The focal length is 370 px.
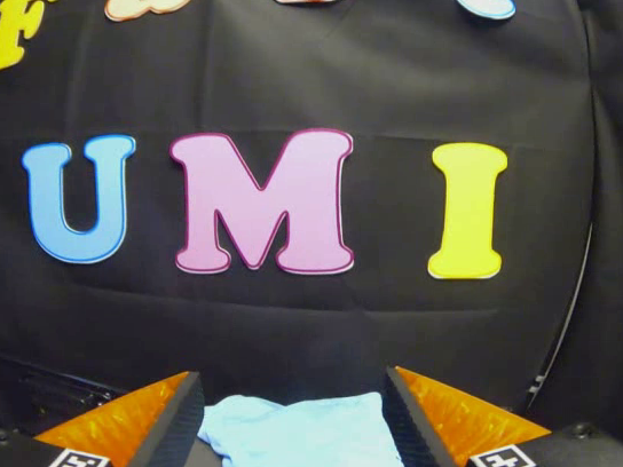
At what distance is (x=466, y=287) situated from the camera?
0.715 meters

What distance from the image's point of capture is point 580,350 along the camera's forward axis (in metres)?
0.666

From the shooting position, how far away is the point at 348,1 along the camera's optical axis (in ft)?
2.150

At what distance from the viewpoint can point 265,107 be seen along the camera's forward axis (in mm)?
692

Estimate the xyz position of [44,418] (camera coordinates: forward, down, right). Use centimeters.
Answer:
(42.6, 36.0, -43.5)

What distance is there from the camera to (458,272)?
0.713 metres

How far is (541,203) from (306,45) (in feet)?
2.036

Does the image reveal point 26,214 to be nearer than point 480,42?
No

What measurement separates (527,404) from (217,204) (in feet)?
3.083

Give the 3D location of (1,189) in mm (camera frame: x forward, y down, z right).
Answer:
(719, -122, -798)

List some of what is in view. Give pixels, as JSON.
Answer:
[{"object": "small black-and-white square marker", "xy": [78, 465]}]

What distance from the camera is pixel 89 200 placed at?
72.0 cm

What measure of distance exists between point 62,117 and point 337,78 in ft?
2.089

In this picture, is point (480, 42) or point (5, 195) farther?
point (5, 195)

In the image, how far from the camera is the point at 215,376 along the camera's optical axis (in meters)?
0.744

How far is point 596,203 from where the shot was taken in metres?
0.678

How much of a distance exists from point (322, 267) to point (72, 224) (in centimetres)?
56.8
